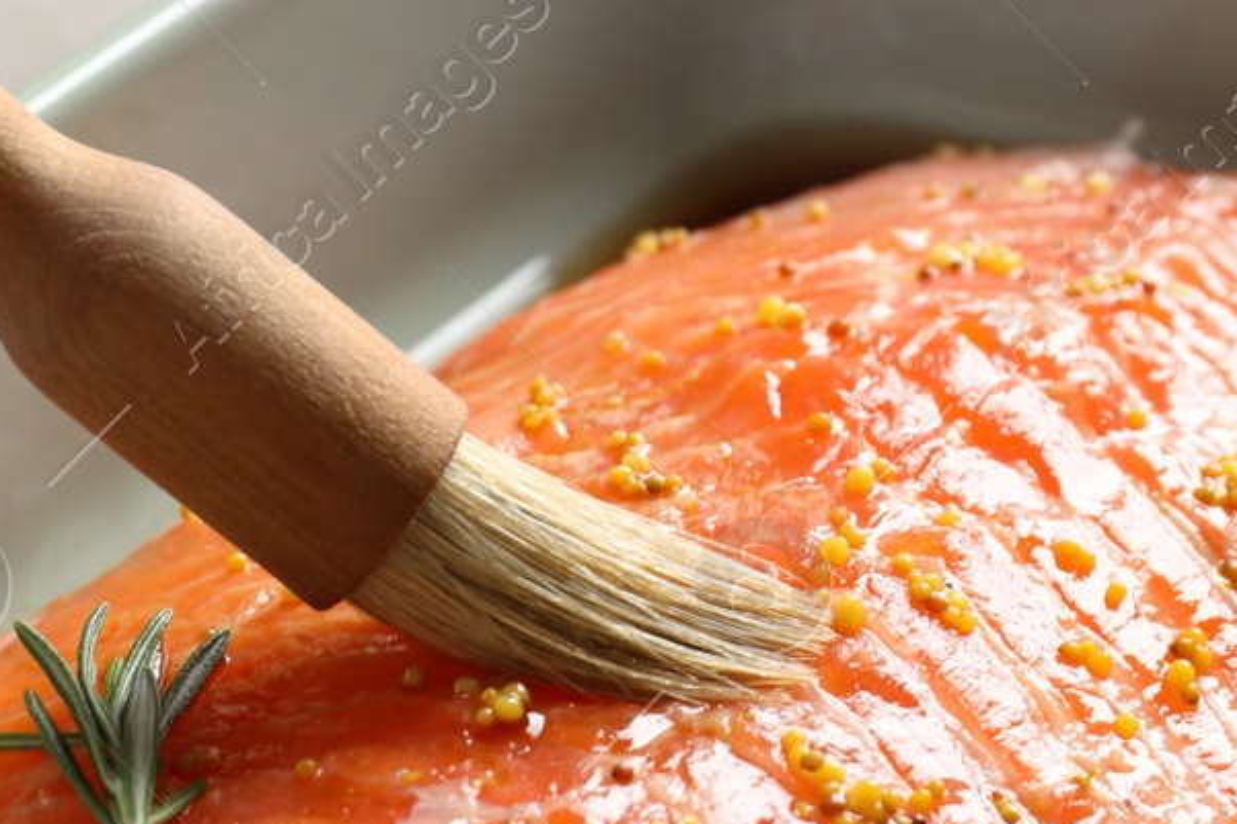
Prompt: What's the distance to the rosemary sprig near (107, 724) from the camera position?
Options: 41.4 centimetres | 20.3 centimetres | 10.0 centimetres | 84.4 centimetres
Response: 41.4 centimetres

